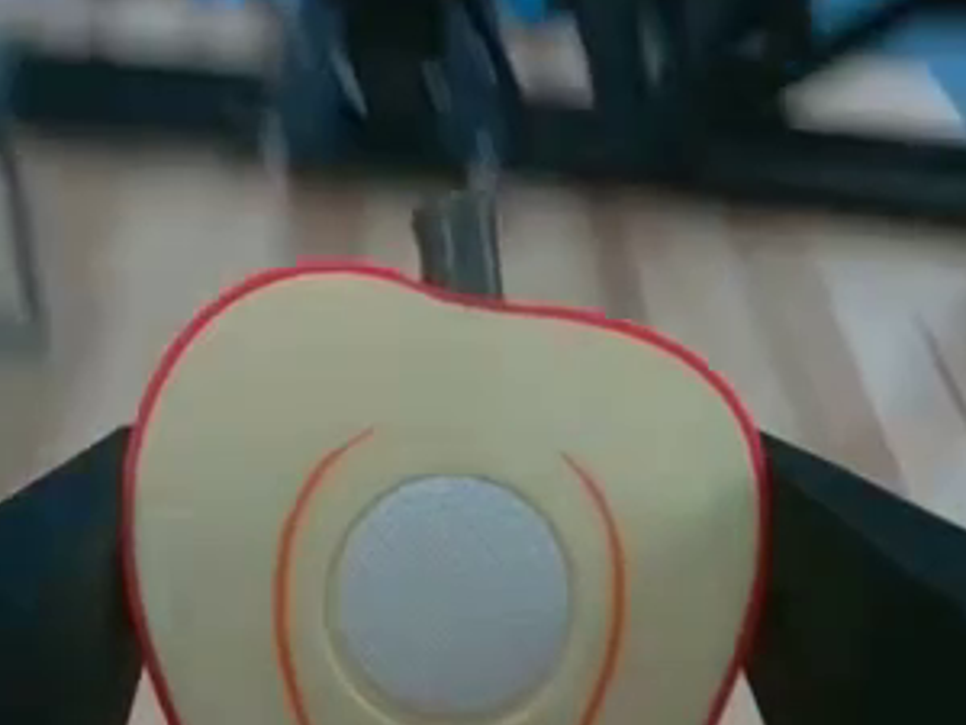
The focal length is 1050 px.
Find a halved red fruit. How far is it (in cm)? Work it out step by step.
Location: (439, 546)
Opposite edges: (130, 562), (758, 562)
Apparent size = 758 - 130 = 628 px
Actual size ≈ 5.4 cm
Depth = focal length * actual size / apparent size = 1050 * 5.4 / 628 = 9.0 cm
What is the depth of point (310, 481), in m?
0.087
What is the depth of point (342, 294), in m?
0.090
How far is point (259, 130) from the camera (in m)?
0.545
